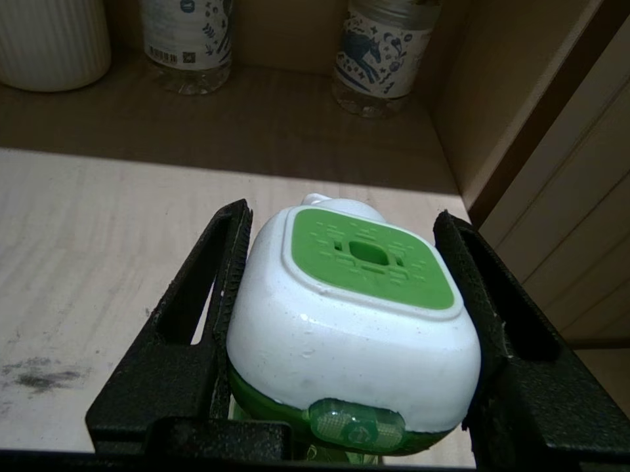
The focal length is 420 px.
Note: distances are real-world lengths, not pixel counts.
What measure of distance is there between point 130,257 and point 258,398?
16.6cm

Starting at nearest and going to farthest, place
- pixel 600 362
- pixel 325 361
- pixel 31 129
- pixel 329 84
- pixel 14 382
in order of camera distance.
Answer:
pixel 325 361 → pixel 14 382 → pixel 31 129 → pixel 329 84 → pixel 600 362

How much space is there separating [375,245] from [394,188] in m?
0.218

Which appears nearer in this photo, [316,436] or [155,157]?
[316,436]

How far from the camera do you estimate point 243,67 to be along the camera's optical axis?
37.8 cm

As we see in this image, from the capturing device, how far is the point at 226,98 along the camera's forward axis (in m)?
0.342

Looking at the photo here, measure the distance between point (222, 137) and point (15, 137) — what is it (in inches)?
5.19

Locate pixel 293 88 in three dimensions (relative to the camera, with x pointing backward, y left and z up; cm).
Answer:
(-36.8, 1.9, 12.8)

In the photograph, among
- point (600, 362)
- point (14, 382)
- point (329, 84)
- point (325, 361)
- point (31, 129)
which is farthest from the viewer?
point (600, 362)

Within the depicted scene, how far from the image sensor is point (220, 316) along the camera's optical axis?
82 mm

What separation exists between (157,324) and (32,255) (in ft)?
0.558

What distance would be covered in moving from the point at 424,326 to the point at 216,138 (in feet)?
0.856

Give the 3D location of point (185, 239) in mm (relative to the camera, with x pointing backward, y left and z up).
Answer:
(-231, 72, -2)

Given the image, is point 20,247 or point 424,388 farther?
point 20,247

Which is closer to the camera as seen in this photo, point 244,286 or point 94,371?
point 244,286

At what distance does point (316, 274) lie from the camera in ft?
0.255

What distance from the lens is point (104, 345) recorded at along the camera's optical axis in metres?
0.180

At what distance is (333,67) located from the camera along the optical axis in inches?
13.85

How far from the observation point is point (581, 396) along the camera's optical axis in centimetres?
6.9

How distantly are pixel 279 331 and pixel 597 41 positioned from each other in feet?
0.763

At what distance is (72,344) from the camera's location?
17.8 cm

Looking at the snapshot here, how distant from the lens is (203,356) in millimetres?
72

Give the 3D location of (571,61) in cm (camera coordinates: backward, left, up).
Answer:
(-22.0, -13.3, 9.1)
